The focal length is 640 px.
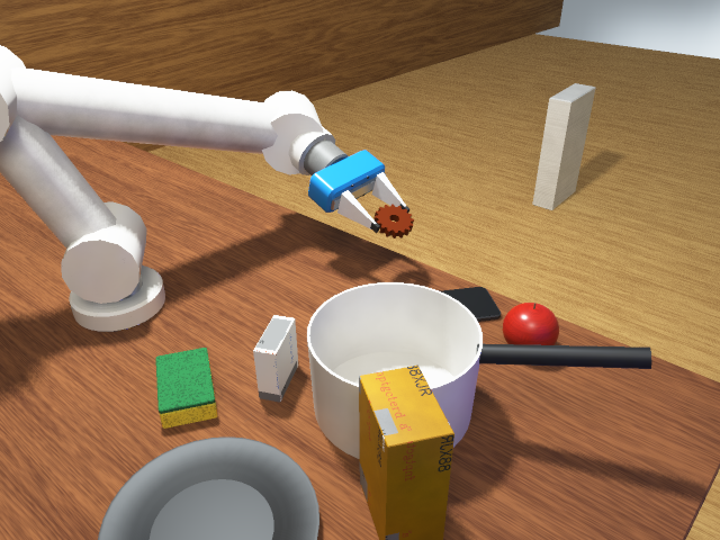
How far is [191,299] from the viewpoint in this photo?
0.989m

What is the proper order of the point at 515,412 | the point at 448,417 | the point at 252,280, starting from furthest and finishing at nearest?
1. the point at 252,280
2. the point at 515,412
3. the point at 448,417

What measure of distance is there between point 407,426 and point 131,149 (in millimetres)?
1200

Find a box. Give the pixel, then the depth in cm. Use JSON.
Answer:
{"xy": [404, 455], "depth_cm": 55.4}

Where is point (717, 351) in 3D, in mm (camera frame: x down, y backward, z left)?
(233, -1899, -1018)

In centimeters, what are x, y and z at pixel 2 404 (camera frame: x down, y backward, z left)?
(17.4, -79.6, 46.2)

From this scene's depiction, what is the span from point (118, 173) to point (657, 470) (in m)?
1.176

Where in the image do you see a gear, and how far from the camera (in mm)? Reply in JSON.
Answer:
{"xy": [397, 226], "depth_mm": 973}

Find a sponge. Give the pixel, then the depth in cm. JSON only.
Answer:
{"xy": [185, 388], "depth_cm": 77.7}

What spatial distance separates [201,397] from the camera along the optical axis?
2.507 feet

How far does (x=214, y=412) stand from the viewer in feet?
2.530

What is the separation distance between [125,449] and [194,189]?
2.296 feet

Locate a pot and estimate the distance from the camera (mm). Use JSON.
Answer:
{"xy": [425, 340], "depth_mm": 851}

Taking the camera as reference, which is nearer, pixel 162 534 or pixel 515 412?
pixel 162 534

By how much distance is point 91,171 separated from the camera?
4.606 ft

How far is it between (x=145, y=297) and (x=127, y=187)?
0.487 m

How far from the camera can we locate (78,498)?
67.8cm

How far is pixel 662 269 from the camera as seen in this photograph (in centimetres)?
225.8

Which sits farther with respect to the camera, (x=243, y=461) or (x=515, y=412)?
(x=515, y=412)

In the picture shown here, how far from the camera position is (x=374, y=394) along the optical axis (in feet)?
1.950

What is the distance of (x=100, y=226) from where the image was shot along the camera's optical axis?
0.871 meters
